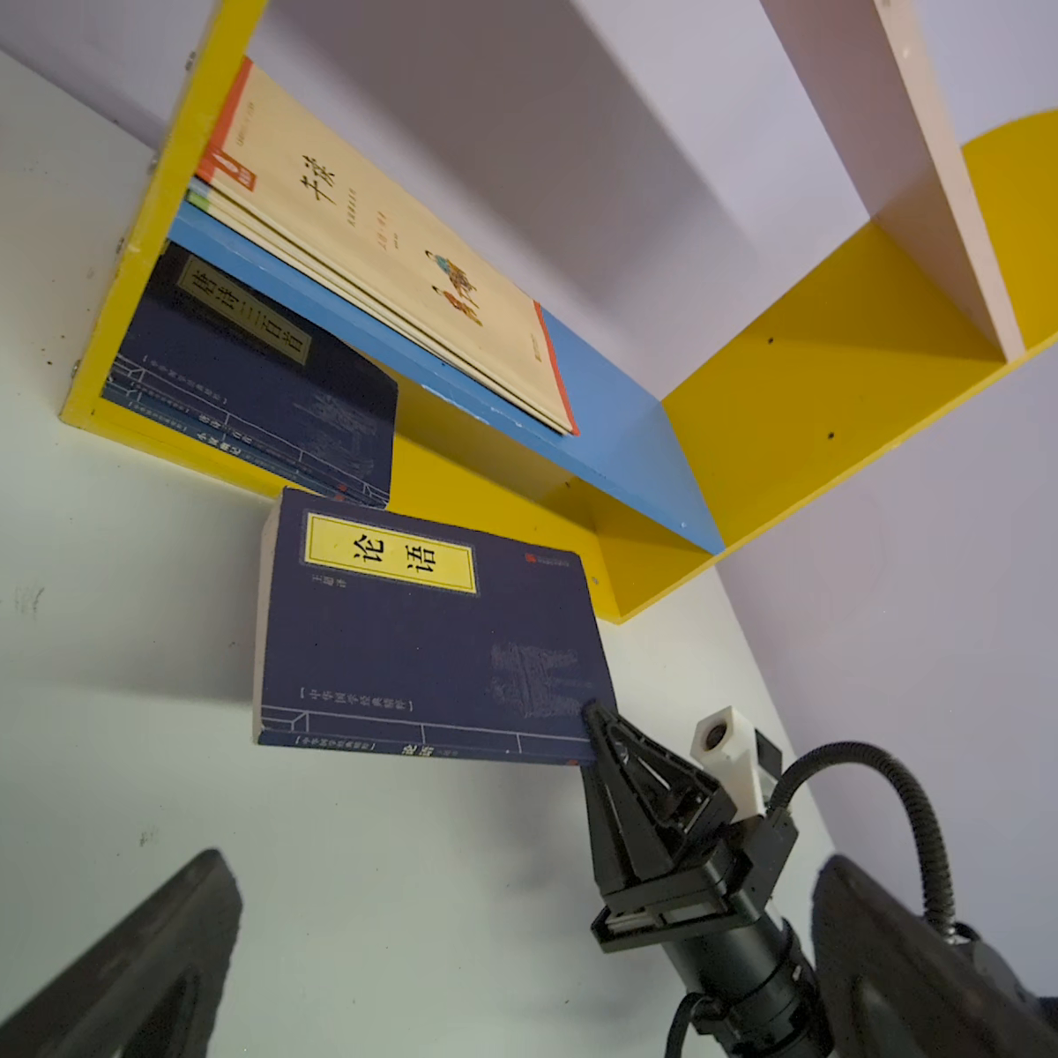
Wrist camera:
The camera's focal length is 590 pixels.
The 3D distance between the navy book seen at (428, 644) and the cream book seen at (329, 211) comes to 9.3 inches.
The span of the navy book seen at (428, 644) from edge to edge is 4.6 inches.
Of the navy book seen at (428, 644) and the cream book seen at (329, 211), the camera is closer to the navy book.
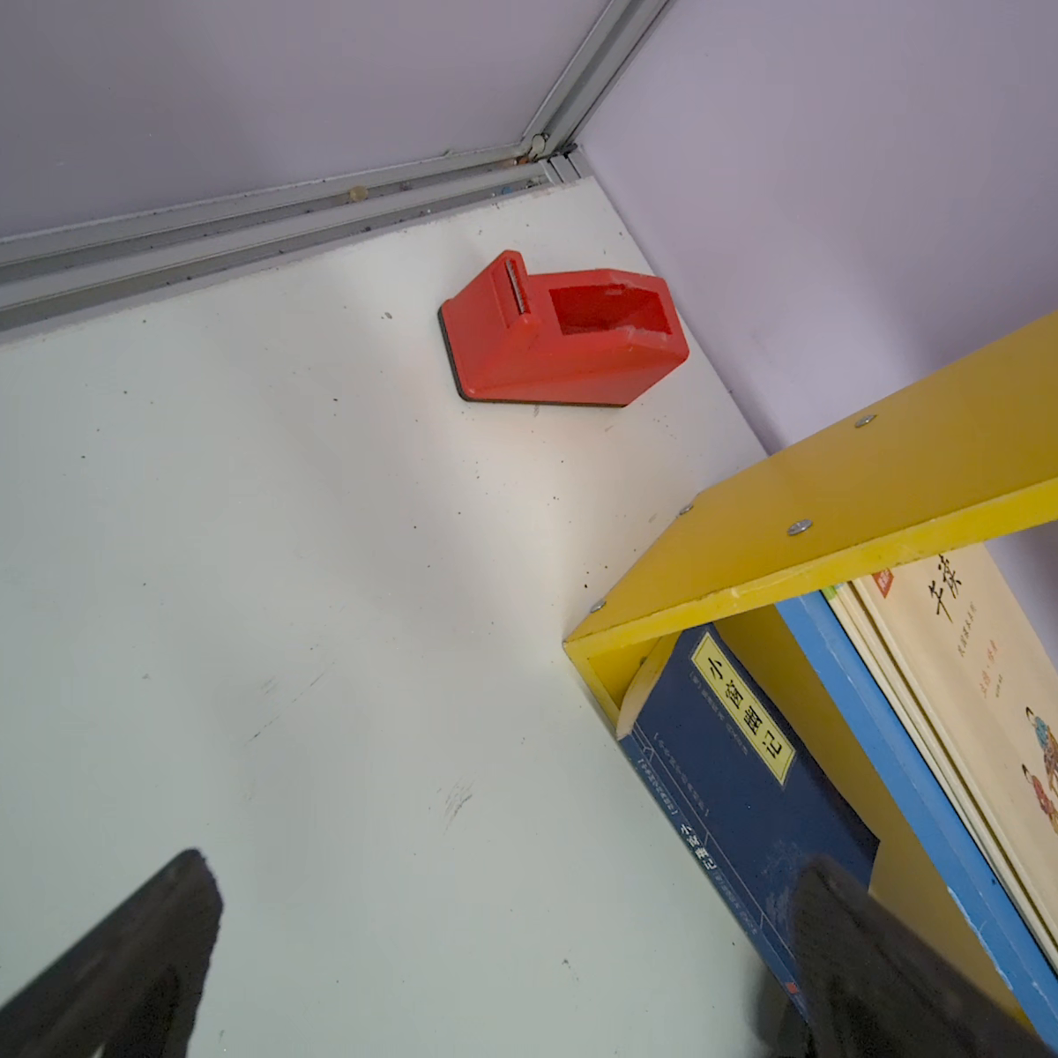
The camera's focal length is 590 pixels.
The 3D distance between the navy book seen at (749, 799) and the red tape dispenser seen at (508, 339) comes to 11.5 inches.
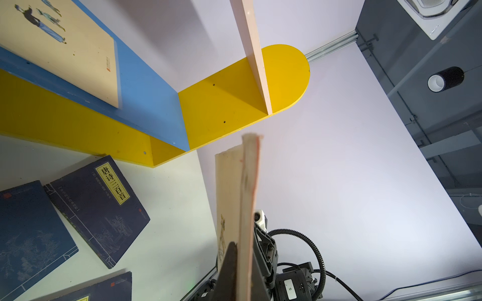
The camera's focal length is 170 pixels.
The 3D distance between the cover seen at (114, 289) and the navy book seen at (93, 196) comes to 6.8 inches.
